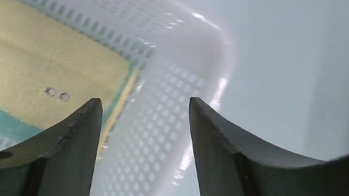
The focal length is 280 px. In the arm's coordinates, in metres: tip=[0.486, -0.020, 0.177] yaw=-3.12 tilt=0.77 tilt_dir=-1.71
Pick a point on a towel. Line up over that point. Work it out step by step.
Towel: pixel (12, 59)
Spot straight below the gripper: (128, 72)
Offset right in the picture ≈ -0.112 m
Offset up in the picture ≈ 0.015 m
Picture right, in the arm's axes = (cos(yaw), sin(yaw)) = (cos(-3.12), sin(-3.12)) = (-1.000, -0.022)
Picture up, in the arm's axes = (-sin(yaw), cos(yaw)) = (0.022, -1.000)
Move = offset right * picture right + offset up * picture up = -0.112 * (-1.000, -0.022) + 0.015 * (0.022, -1.000) = (0.112, -0.013) m
Goal = tip + move = (0.486, -0.020) + (0.112, -0.013) = (0.598, -0.033) m
Length of the move = sqrt(0.112^2 + (-0.013)^2) = 0.113 m
Lined up before moving (within 0.02 m)? 0.113 >= 0.02, so no
